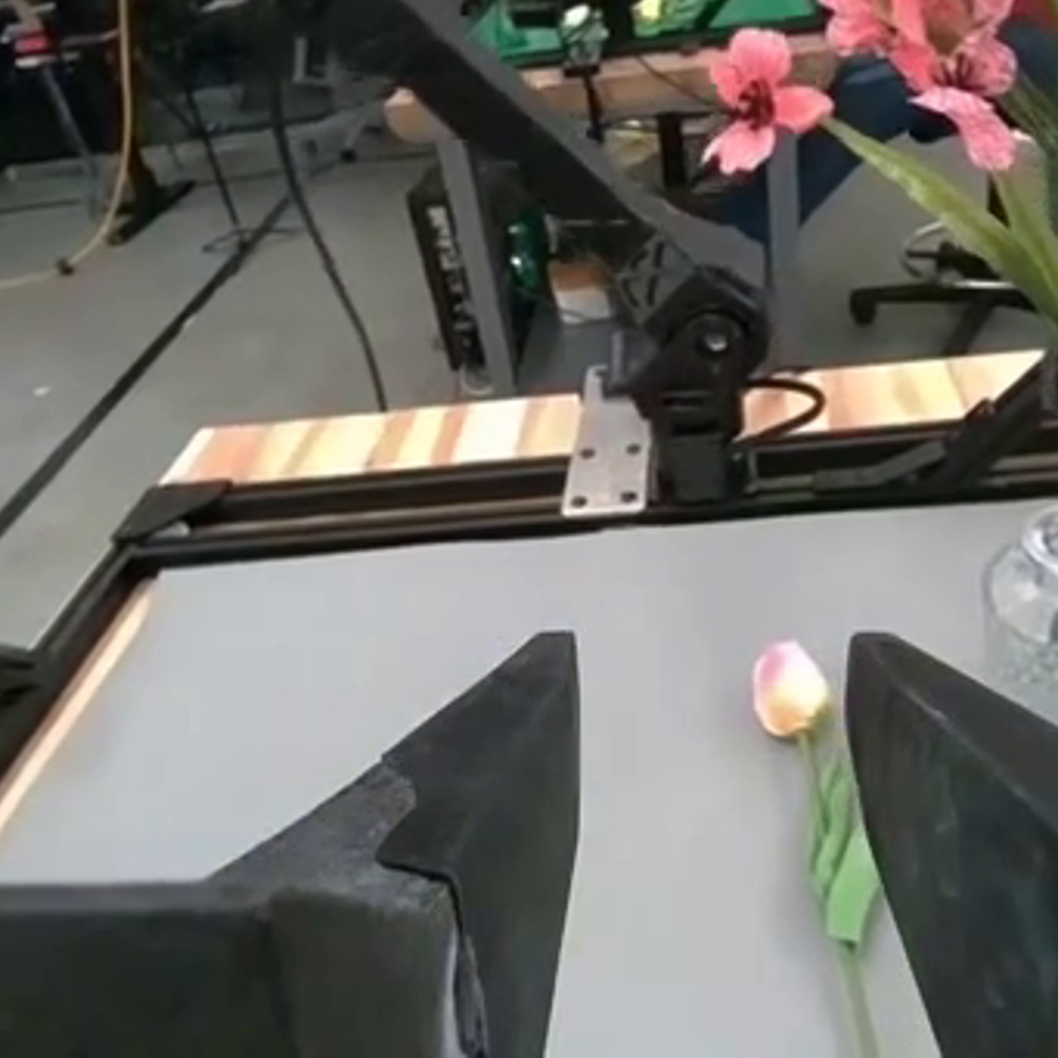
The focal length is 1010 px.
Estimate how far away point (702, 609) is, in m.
0.531
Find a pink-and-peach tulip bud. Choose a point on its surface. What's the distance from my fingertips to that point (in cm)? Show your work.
Where the fingertips would meet: pixel (714, 685), depth: about 11.0 cm
Pink-and-peach tulip bud: pixel (792, 690), depth: about 44.8 cm
Forward = object depth - fingertip depth = 44.8 - 11.0 = 33.8 cm
Right of the fingertips: about 6.6 cm
Down from the fingertips: about 6.1 cm
Straight-line distance = sqrt(forward^2 + right^2 + down^2) = sqrt(33.8^2 + 6.6^2 + 6.1^2) = 35.0 cm
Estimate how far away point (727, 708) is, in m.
0.474
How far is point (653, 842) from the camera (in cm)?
42.1
